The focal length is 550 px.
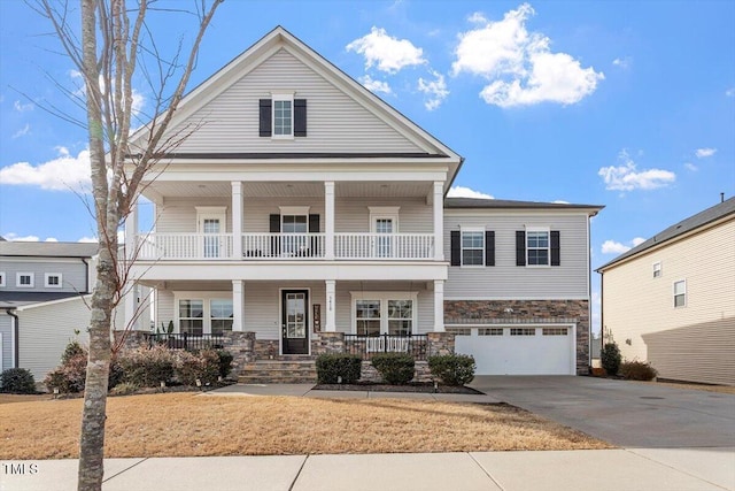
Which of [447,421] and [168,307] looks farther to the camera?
[168,307]

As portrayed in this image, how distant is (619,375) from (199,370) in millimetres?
16019

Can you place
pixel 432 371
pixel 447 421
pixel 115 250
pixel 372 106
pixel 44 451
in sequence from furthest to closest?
pixel 372 106, pixel 432 371, pixel 447 421, pixel 44 451, pixel 115 250

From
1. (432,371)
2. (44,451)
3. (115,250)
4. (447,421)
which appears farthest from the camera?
(432,371)

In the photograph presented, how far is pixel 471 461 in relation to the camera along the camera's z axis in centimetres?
680

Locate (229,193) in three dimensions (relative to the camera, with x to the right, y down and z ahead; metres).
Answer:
(-4.85, -1.81, 19.45)

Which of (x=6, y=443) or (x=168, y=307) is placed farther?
(x=168, y=307)

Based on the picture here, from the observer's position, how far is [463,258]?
69.4 ft

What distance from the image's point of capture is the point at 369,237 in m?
18.6

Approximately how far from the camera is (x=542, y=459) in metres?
6.88

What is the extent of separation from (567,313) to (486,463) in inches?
617

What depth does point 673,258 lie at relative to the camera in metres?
21.7

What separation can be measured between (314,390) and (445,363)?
3.76 meters

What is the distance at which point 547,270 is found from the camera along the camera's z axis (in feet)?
69.4

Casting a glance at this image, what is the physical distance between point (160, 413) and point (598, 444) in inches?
270

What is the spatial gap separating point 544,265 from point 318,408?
13.9 m

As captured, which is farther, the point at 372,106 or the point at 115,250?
the point at 372,106

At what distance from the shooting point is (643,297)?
24.1 m

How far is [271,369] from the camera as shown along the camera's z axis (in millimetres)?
16797

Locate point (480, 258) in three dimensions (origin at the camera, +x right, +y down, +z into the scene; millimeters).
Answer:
(4314, 482, 21156)

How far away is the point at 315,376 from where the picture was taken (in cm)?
1653

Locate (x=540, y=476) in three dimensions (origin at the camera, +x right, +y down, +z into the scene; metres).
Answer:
(1.92, 2.57, 6.17)

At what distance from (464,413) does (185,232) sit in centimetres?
1308
